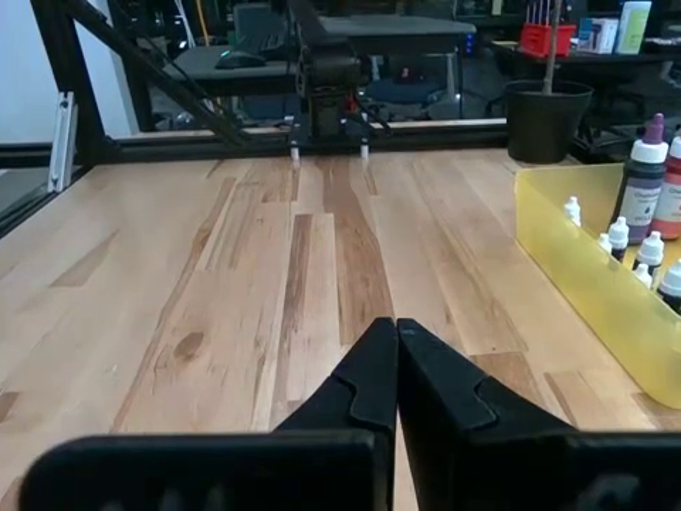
Say right or left: where is the small bottle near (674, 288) relative to the gripper jaws in the photo? Return JSON.
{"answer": "right"}
Is the label at a distance of more than 23 centimeters from the gripper's fingertips, in a straight line? Return JSON.
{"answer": true}
If the robot picked up the label and carried it over to the small bottle, would it move up or down in the image? Return JSON.
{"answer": "down"}
